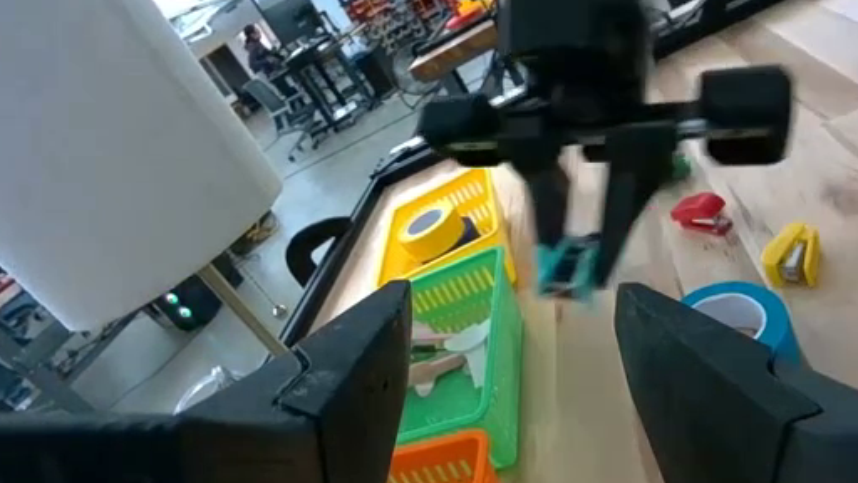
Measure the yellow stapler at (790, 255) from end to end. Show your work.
True span ≈ 3.4 cm
Edge pixels: (790, 225), (790, 282)
Span in pixels = 282 - 225 = 57 px
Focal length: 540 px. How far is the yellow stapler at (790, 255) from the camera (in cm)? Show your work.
Depth = focal length × true span / span in pixels = 540 × 3.4 / 57 = 32.2 cm
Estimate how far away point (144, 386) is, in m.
2.961
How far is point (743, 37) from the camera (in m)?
0.633
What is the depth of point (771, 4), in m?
0.669
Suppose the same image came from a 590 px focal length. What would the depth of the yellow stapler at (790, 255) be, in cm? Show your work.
Depth = focal length × true span / span in pixels = 590 × 3.4 / 57 = 35.2 cm
